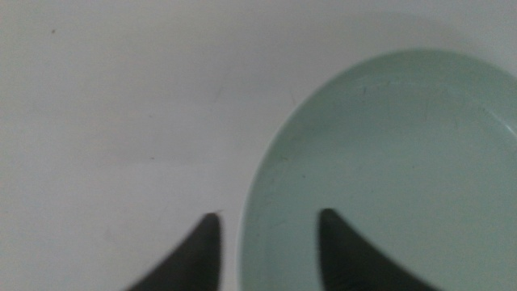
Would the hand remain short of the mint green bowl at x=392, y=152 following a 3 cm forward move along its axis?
yep
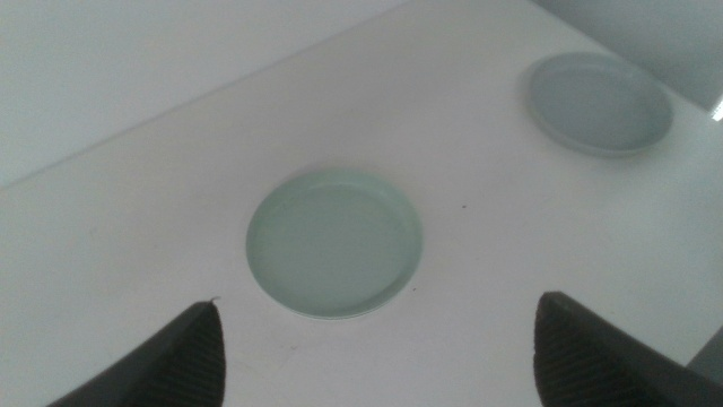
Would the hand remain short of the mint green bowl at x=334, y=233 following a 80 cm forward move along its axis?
nope
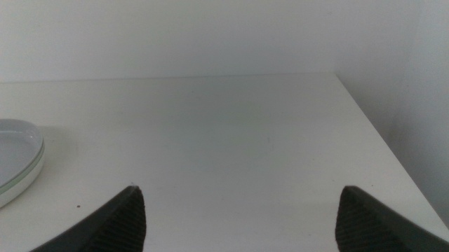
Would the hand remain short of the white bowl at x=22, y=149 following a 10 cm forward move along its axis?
yep
